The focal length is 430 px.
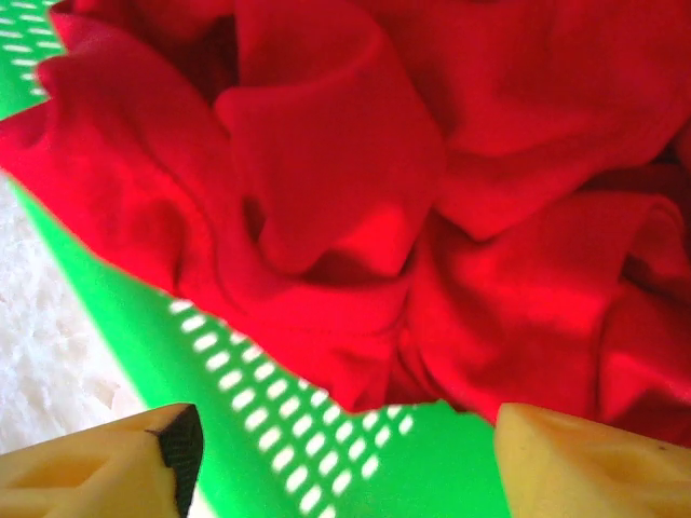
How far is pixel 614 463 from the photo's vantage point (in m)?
0.071

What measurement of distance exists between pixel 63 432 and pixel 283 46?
0.432 metres

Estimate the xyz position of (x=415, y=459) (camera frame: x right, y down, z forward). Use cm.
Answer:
(2.4, 6.9, 14.9)

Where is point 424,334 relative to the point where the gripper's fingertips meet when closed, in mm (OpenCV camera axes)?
(22, -15, 30)

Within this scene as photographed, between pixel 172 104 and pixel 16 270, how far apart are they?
1.179 ft

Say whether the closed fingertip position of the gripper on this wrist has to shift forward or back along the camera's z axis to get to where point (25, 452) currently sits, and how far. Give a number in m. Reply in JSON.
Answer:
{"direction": "back", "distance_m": 0.024}

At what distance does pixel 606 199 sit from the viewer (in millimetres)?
100

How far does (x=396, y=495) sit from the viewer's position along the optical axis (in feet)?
0.458

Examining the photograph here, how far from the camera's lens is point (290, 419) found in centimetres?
13.7

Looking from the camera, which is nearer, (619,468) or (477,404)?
(619,468)

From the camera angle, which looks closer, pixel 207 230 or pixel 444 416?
pixel 207 230

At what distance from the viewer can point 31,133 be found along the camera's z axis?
9.6 cm

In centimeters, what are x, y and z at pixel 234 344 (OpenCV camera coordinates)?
(-3.6, 2.7, 14.0)

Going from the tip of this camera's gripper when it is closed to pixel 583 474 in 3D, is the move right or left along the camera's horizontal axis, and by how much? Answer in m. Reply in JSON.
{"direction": "right", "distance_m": 0.034}

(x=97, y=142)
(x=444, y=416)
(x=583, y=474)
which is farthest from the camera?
(x=444, y=416)

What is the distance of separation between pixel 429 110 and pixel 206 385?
0.332 feet

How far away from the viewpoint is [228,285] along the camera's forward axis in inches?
4.39

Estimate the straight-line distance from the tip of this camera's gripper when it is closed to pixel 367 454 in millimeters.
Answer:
58

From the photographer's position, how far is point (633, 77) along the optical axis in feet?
0.312

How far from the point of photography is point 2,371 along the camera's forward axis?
16.84 inches

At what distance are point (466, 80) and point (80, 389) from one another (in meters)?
0.387

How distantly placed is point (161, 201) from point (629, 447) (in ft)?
0.389

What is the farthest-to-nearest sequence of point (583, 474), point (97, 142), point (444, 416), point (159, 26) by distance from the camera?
point (444, 416) → point (159, 26) → point (97, 142) → point (583, 474)

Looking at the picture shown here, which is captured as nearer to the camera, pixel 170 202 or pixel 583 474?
pixel 583 474

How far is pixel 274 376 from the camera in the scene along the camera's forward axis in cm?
14.2

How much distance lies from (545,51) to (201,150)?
0.286 feet

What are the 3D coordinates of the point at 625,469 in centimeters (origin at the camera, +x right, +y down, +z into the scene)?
(4.7, 3.5, 7.1)
